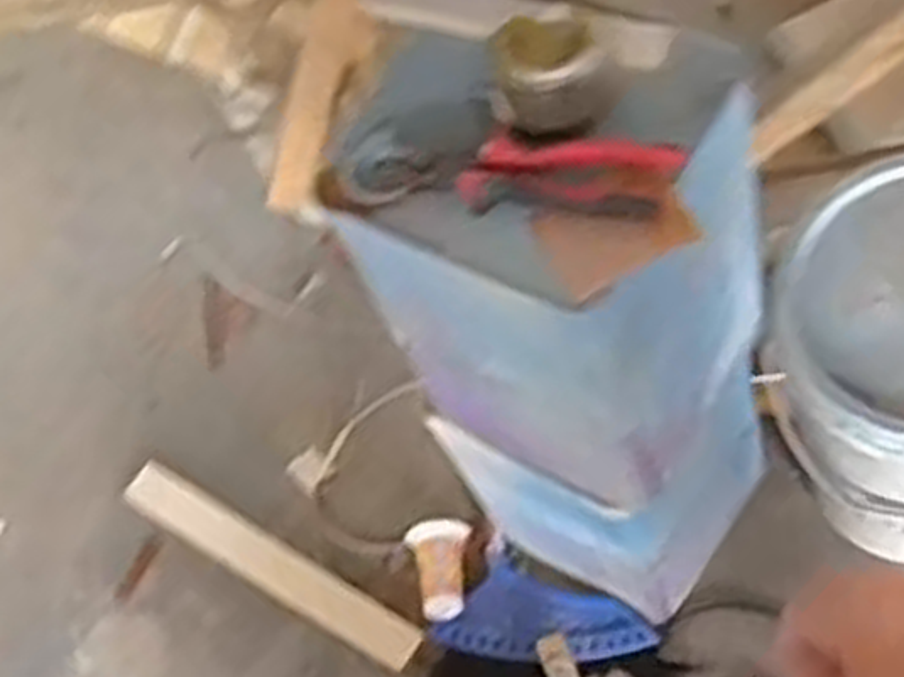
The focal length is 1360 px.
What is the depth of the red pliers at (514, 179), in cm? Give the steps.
Edge pixels: (345, 167), (677, 179)
True size parallel to the image plane ≈ 22.3 cm
Size in pixels = √((677 - 345)² + (179 - 167)²) = 332 px
Distance from the camera = focal length × true size / size in pixels = 1360 × 22.3 / 332 = 91.3 cm
